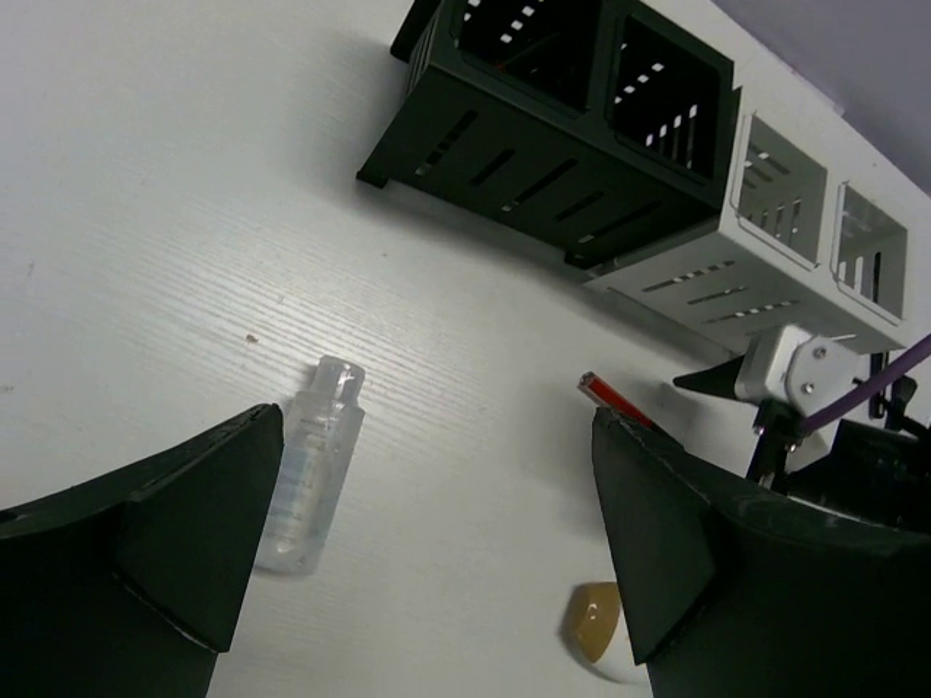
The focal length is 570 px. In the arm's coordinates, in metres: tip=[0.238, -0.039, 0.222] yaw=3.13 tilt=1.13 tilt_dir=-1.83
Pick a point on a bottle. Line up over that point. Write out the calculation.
Bottle: at (325, 415)
Going straight down, the gripper lands at: (297, 439)
Error right in the picture ~ 0.013 m
Error up in the picture ~ 0.014 m
Picture right, in the arm's axes = (cos(yaw), sin(yaw)) = (cos(3.13), sin(3.13)) = (-1.000, 0.012)
Picture up, in the arm's axes = (-sin(yaw), cos(yaw)) = (-0.012, -1.000)
Move = error right * picture right + error up * picture up = 0.013 * (-1.000, 0.012) + 0.014 * (-0.012, -1.000) = (-0.013, -0.014) m
Goal = tip + move = (0.238, -0.039) + (-0.013, -0.014) = (0.225, -0.053) m
Length of the move = sqrt((-0.013)**2 + (-0.014)**2) = 0.019 m
Lined up already (within 0.02 m)? 0.019 < 0.02, so yes
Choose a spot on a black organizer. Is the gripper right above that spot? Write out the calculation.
Black organizer: at (573, 122)
Going straight down, the gripper lands at: (297, 439)
Error right in the picture ~ 0.109 m
Error up in the picture ~ 0.159 m
Picture right, in the arm's axes = (cos(yaw), sin(yaw)) = (cos(3.13), sin(3.13)) = (-1.000, 0.012)
Picture up, in the arm's axes = (-sin(yaw), cos(yaw)) = (-0.012, -1.000)
Move = error right * picture right + error up * picture up = 0.109 * (-1.000, 0.012) + 0.159 * (-0.012, -1.000) = (-0.111, -0.158) m
Goal = tip + move = (0.238, -0.039) + (-0.111, -0.158) = (0.127, -0.197) m
Length of the move = sqrt((-0.111)**2 + (-0.158)**2) = 0.193 m
Lined up (within 0.02 m)? 0.193 >= 0.02, so no
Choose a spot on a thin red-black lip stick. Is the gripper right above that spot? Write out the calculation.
Thin red-black lip stick: at (592, 386)
Going straight down, the gripper lands at: (297, 439)
Error right in the picture ~ 0.218 m
Error up in the picture ~ 0.045 m
Picture right, in the arm's axes = (cos(yaw), sin(yaw)) = (cos(3.13), sin(3.13)) = (-1.000, 0.012)
Picture up, in the arm's axes = (-sin(yaw), cos(yaw)) = (-0.012, -1.000)
Move = error right * picture right + error up * picture up = 0.218 * (-1.000, 0.012) + 0.045 * (-0.012, -1.000) = (-0.219, -0.042) m
Goal = tip + move = (0.238, -0.039) + (-0.219, -0.042) = (0.019, -0.081) m
Length of the move = sqrt((-0.219)**2 + (-0.042)**2) = 0.223 m
Lined up (within 0.02 m)? 0.223 >= 0.02, so no
